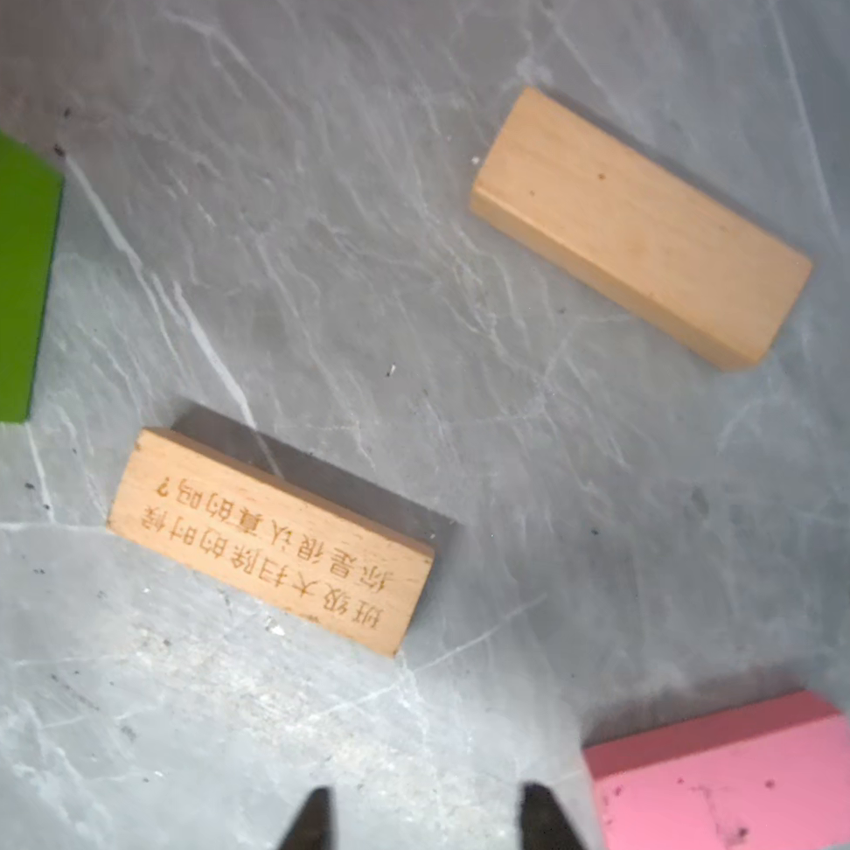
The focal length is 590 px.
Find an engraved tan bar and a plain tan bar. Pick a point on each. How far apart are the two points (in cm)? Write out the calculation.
Engraved tan bar: pixel (272, 539), depth: about 14.0 cm
Plain tan bar: pixel (639, 227), depth: about 13.1 cm
Gap in the image plane: about 10.7 cm
Depth gap = 14.0 - 13.1 = 0.9 cm
Total distance = sqrt(gap in the image plane^2 + depth gap^2) = sqrt(10.7^2 + 0.9^2) = 10.7 cm
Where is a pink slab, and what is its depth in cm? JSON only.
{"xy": [731, 791], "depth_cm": 13.7}
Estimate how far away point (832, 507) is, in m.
0.147
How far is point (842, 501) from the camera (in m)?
0.147
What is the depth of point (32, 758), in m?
0.159
